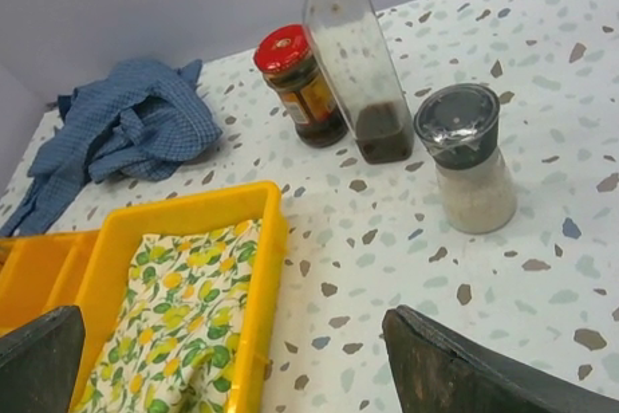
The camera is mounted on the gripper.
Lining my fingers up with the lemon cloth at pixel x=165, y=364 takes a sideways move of 67 millimetres to the left.
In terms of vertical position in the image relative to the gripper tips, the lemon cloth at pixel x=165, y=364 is further down.
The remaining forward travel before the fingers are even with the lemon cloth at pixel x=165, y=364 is 160 millimetres.
